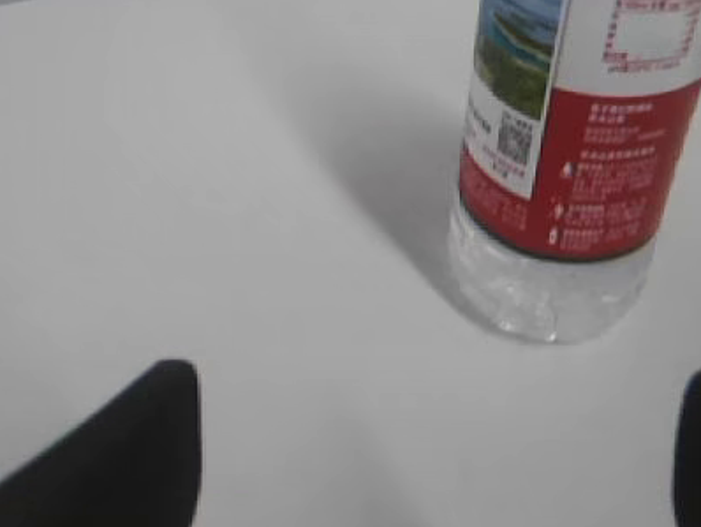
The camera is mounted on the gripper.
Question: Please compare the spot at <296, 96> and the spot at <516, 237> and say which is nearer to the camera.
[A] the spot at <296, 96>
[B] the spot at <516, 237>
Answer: B

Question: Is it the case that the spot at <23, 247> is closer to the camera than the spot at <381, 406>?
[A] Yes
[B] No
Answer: B

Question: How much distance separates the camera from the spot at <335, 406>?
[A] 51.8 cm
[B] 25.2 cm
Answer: B

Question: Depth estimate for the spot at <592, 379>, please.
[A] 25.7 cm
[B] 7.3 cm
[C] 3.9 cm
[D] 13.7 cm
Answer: A

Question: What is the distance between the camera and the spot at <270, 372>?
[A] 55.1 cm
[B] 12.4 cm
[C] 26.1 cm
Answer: C

